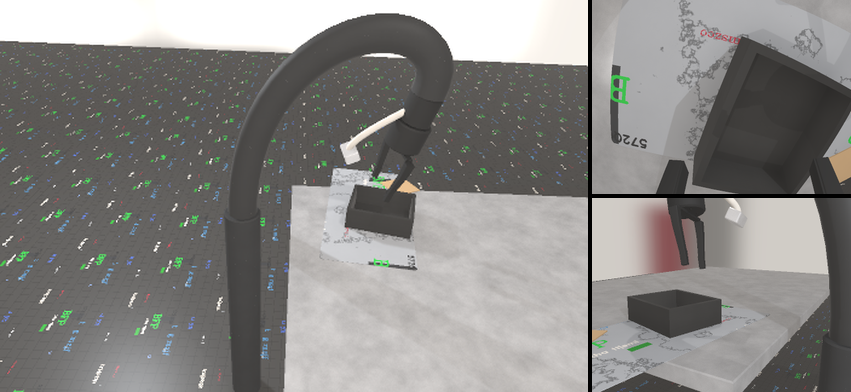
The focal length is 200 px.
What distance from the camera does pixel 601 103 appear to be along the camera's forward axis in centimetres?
21.2

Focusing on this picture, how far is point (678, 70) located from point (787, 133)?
15.2cm

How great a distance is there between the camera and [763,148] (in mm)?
242

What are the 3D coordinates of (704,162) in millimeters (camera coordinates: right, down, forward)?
(-18, 64, 185)

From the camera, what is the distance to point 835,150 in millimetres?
259

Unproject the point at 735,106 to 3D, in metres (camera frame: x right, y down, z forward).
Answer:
(0.016, 0.011, 0.219)

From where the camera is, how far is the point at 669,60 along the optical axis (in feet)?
0.656

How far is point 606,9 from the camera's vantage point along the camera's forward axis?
17.5 cm

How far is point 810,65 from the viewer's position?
209 mm

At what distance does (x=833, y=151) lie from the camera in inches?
10.22

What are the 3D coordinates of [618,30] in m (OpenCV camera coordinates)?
(-0.111, -0.071, 0.184)

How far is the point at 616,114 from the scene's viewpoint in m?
0.217

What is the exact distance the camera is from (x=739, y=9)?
185mm

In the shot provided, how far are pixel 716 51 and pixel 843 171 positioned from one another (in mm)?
291
